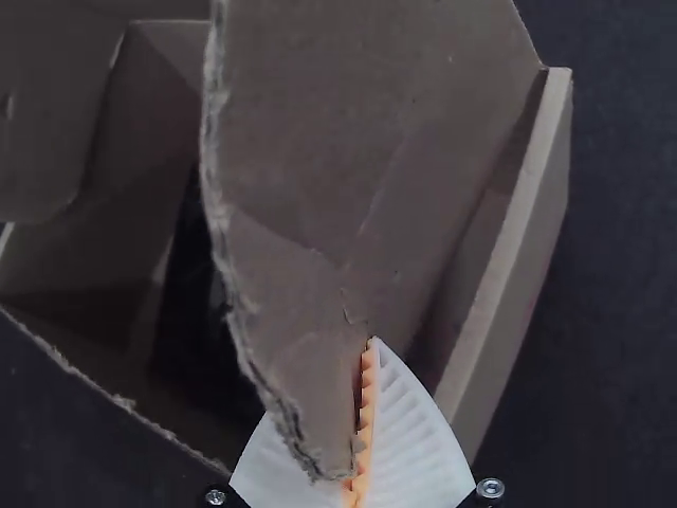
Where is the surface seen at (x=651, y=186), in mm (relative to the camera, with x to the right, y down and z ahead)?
(127, -33, 209)

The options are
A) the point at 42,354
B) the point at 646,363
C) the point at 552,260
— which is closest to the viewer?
the point at 646,363

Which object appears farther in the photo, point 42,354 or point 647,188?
point 42,354

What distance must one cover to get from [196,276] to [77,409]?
0.10 m

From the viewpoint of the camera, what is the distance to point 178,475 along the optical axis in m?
0.23

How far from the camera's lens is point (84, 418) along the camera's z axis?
25.8 centimetres

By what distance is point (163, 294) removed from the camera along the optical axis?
0.853 feet

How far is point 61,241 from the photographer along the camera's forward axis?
21.0 centimetres

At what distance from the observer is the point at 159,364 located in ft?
0.81

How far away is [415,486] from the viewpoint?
10.6 cm

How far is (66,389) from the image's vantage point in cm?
26.8

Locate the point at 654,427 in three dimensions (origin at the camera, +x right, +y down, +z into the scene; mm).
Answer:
(113, 59, 177)

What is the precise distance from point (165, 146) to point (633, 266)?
206 millimetres

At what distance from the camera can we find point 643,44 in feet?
0.76

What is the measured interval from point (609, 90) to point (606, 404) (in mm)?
140

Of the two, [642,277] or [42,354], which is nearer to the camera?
[642,277]

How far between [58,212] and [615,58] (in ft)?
0.84

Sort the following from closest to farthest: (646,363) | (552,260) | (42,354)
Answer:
(646,363)
(552,260)
(42,354)

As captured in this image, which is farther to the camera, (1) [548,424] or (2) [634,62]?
(2) [634,62]

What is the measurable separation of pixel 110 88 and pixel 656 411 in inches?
9.72

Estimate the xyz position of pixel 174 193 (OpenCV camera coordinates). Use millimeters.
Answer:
(-81, -34, 261)

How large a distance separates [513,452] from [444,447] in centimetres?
9.8

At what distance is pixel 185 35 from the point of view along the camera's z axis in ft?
0.70
